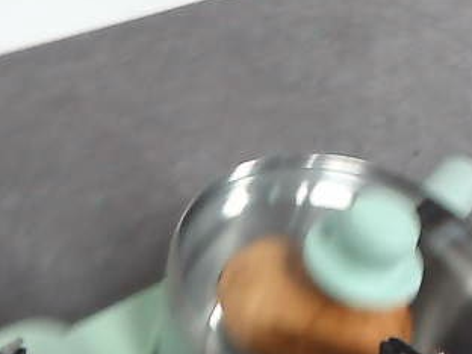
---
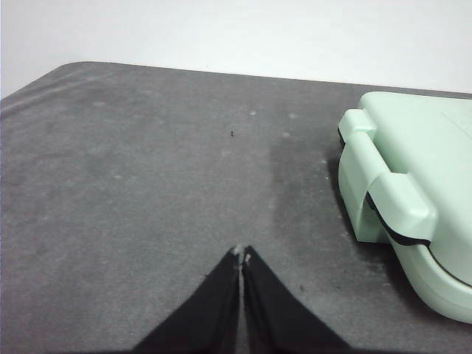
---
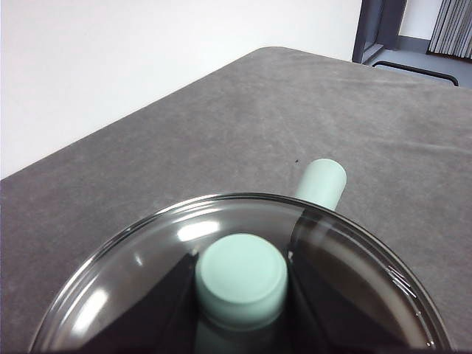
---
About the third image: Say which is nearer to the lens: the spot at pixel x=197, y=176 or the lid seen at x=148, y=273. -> the lid seen at x=148, y=273
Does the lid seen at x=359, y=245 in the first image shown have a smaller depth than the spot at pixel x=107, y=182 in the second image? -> yes
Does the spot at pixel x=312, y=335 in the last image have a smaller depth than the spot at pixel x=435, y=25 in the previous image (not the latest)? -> yes
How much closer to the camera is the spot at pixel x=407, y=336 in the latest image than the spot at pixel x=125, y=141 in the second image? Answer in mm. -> 279 millimeters
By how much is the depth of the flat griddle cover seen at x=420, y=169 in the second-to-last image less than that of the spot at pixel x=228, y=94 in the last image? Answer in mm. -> 366 millimeters
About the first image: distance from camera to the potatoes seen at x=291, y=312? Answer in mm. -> 290 millimeters
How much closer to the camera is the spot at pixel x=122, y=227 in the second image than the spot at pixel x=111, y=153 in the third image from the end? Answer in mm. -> 249 millimeters
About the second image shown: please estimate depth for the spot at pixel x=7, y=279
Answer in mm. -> 240 millimeters
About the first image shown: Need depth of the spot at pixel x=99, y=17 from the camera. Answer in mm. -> 660 millimeters
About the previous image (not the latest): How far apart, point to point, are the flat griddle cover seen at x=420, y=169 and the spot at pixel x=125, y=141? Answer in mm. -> 326 millimeters
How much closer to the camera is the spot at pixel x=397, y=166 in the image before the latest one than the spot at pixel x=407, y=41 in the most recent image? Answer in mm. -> 2681 millimeters
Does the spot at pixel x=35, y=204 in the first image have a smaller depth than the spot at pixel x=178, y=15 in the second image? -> yes
